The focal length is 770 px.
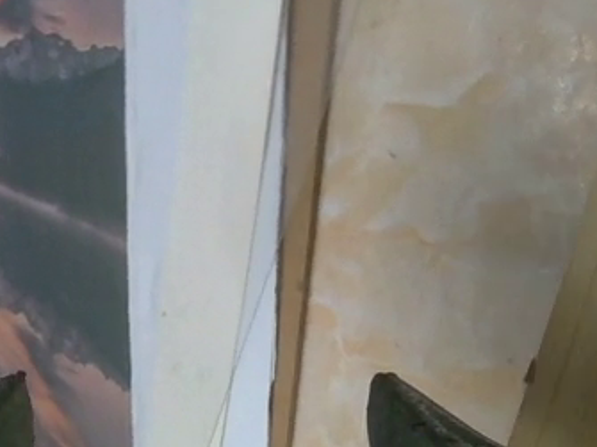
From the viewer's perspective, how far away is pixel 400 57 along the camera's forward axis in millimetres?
167

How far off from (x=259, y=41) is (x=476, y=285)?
3.12 inches

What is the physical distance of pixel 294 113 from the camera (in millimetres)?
189

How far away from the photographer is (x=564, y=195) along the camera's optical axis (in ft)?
0.475

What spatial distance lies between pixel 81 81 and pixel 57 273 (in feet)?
0.259

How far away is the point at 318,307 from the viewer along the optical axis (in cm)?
19.6

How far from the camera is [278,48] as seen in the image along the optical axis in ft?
0.615

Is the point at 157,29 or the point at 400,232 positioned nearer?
the point at 400,232

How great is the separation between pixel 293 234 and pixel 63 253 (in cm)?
12.6

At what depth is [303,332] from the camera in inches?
7.96

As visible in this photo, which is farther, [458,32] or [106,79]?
[106,79]

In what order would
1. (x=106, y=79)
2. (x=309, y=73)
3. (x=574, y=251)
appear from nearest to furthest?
(x=574, y=251) < (x=309, y=73) < (x=106, y=79)

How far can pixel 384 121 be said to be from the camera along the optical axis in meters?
0.173

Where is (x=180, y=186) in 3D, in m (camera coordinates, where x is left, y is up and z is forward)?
(0.035, 0.011, 0.224)

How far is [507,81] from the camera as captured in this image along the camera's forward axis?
0.150 m

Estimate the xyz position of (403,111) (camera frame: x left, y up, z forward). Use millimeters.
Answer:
(-22, 23, 168)

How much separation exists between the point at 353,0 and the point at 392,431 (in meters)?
0.094

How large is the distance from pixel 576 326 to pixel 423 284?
44mm

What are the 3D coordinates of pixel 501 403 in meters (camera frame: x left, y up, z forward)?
(-0.041, -0.037, 0.161)

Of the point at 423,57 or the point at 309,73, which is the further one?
the point at 309,73

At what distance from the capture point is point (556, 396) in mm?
136

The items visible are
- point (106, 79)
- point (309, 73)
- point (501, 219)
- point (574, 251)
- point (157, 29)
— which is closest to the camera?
point (574, 251)

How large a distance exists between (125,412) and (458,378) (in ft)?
0.484
